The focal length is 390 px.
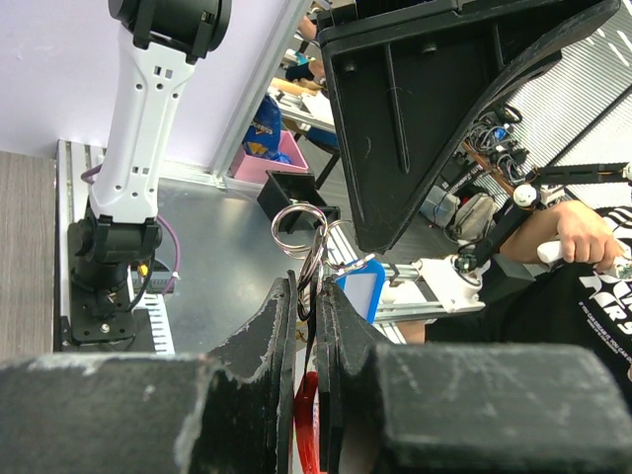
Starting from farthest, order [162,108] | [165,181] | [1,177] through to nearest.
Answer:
[165,181] > [1,177] > [162,108]

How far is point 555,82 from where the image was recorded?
12.163 feet

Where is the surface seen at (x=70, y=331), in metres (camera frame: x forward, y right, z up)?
(0.462, -0.297, -0.111)

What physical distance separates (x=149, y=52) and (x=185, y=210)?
1.345ft

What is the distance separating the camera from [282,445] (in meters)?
0.067

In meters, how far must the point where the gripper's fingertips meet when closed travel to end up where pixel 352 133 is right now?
0.062

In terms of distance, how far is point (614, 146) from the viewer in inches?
130.11

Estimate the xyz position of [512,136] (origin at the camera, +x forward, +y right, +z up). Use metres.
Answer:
(2.939, 1.489, 0.781)

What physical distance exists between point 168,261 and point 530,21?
58.9cm

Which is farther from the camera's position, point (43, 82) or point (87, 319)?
point (43, 82)

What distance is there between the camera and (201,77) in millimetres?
694

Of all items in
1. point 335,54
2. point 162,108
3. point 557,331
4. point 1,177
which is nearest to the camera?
point 335,54

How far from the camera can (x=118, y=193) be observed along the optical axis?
1.339ft

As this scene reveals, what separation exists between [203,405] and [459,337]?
1074mm

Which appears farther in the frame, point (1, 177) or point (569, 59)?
point (569, 59)

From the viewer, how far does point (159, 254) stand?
0.621m

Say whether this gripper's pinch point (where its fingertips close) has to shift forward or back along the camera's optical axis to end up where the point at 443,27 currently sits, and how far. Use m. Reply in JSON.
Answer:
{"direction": "back", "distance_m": 0.019}

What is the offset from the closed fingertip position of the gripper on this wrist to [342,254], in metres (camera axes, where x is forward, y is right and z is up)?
(0.737, 0.061, -0.016)

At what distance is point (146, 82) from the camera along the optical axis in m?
0.355

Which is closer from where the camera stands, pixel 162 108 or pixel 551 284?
pixel 162 108

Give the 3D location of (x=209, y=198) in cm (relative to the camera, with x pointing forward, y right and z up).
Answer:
(78.8, -21.8, 8.2)

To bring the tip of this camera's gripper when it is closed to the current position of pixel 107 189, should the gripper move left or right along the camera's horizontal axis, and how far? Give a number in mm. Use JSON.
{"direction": "left", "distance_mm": 219}

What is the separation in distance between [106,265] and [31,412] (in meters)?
0.495

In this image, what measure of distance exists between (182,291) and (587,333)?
797mm

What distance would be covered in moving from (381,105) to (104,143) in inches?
28.54

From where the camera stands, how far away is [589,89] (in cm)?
349.1

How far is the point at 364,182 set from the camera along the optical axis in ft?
0.517
